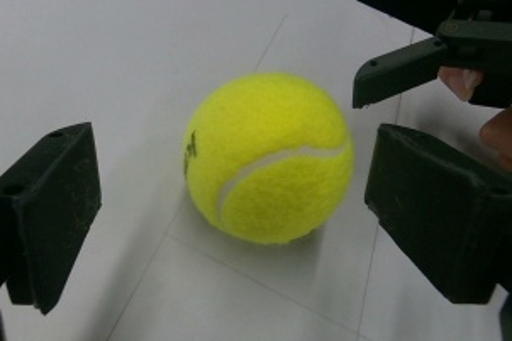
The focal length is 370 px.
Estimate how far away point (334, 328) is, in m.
0.156
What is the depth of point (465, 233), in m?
0.073
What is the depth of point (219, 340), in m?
0.142
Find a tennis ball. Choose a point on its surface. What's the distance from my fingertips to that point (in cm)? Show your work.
Where the fingertips would meet: pixel (226, 162), depth ≈ 10.8 cm
Tennis ball: pixel (267, 141), depth ≈ 11.9 cm
Forward = object depth - fingertip depth = 11.9 - 10.8 = 1.1 cm
Right of the fingertips ≈ 1.4 cm
Down from the fingertips ≈ -0.7 cm
Straight-line distance = √(forward² + right² + down²) = √(1.1² + 1.4² + (-0.7)²) = 1.9 cm
